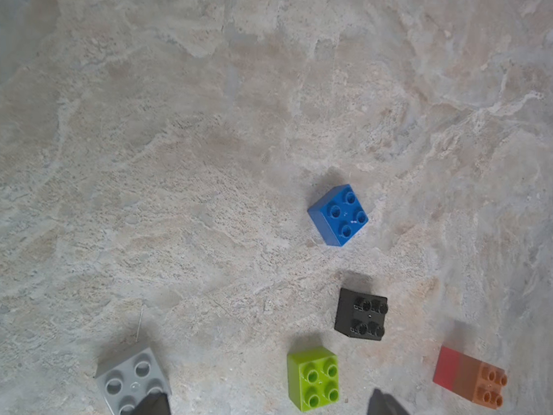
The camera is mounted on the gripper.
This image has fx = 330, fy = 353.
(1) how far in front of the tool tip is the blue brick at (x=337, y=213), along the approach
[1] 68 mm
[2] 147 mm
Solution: [2] 147 mm
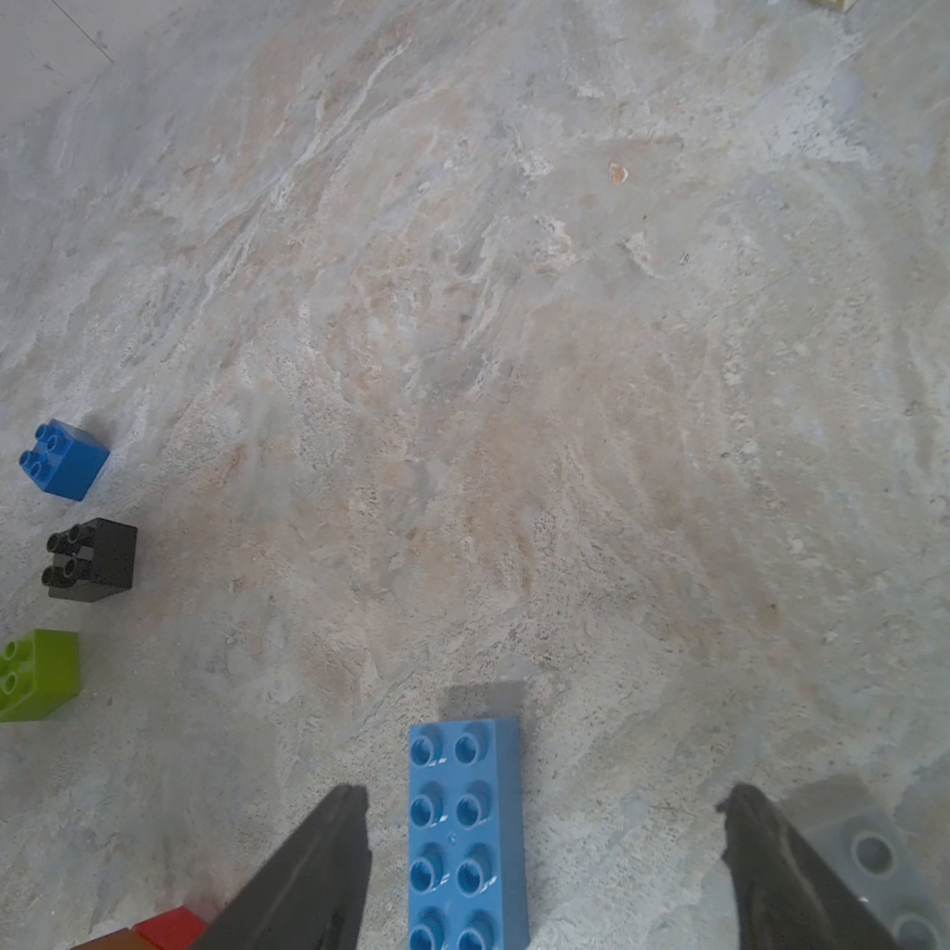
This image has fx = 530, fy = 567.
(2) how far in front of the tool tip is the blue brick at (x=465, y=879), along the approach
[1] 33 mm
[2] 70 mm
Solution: [1] 33 mm
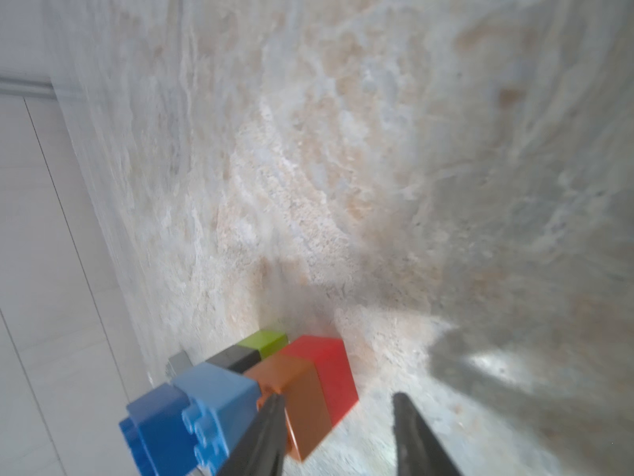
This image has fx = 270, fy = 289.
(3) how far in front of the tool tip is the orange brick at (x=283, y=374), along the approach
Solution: 16 mm
